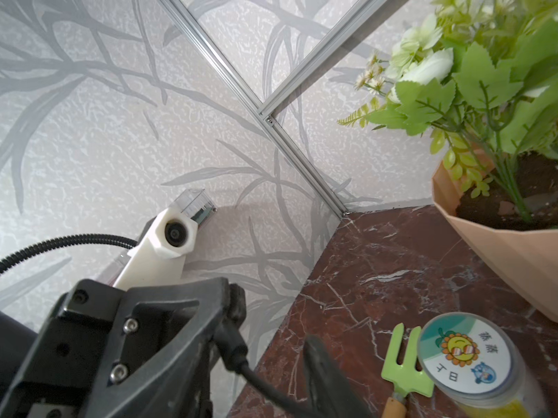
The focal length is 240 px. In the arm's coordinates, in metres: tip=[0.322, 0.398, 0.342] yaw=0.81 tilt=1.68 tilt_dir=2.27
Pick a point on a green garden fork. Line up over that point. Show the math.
Green garden fork: at (405, 362)
Going straight down, the gripper lands at: (254, 344)
Gap right in the picture ≈ 0.002 m
Gap up in the picture ≈ 0.195 m, ignoring height (the point only appears below the landing spot because of the viewpoint)
Picture right, in the arm's axes = (cos(yaw), sin(yaw)) = (cos(0.81), sin(0.81)) = (0.689, 0.724)
Picture up, in the arm's axes = (-sin(yaw), cos(yaw)) = (-0.724, 0.689)
Move = gap right · picture right + gap up · picture up = 0.002 · (0.689, 0.724) + 0.195 · (-0.724, 0.689) = (-0.140, 0.136) m
Goal = tip + move = (0.322, 0.398) + (-0.140, 0.136) = (0.182, 0.534) m
Length of the move = √((-0.140)² + 0.136²) = 0.195 m
Lined up already (within 0.02 m)? 0.195 ≥ 0.02, so no
